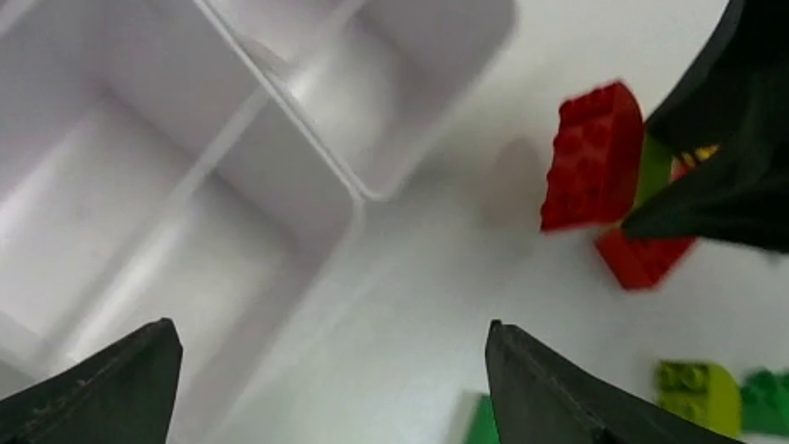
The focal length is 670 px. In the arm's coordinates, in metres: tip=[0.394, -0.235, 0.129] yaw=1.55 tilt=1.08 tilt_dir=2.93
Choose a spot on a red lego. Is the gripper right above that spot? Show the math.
Red lego: pixel (598, 140)
Spot straight below the gripper: (260, 352)
Offset right in the image ≈ 0.135 m
Offset up in the image ≈ 0.085 m
Image right, in the arm's axes = (cos(yaw), sin(yaw)) = (cos(1.55), sin(1.55)) = (0.021, 1.000)
Image up, in the arm's axes = (-sin(yaw), cos(yaw)) = (-1.000, 0.021)
Move = offset right × image right + offset up × image up = 0.135 × (0.021, 1.000) + 0.085 × (-1.000, 0.021) = (-0.082, 0.137) m
Target = tip + move = (0.394, -0.235) + (-0.082, 0.137) = (0.312, -0.098) m
Distance to move = √((-0.082)² + 0.137²) = 0.160 m
Lined up (within 0.02 m)? 0.160 ≥ 0.02, so no
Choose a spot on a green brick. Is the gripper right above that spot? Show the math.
Green brick: pixel (784, 402)
Spot straight below the gripper: (260, 352)
Offset right in the image ≈ 0.265 m
Offset up in the image ≈ -0.025 m
Image right, in the arm's axes = (cos(yaw), sin(yaw)) = (cos(1.55), sin(1.55)) = (0.021, 1.000)
Image up, in the arm's axes = (-sin(yaw), cos(yaw)) = (-1.000, 0.021)
Move = offset right × image right + offset up × image up = 0.265 × (0.021, 1.000) + (-0.025) × (-1.000, 0.021) = (0.031, 0.264) m
Target = tip + move = (0.394, -0.235) + (0.031, 0.264) = (0.425, 0.029) m
Distance to move = √(0.031² + 0.264²) = 0.266 m
Lined up (within 0.02 m)? 0.266 ≥ 0.02, so no
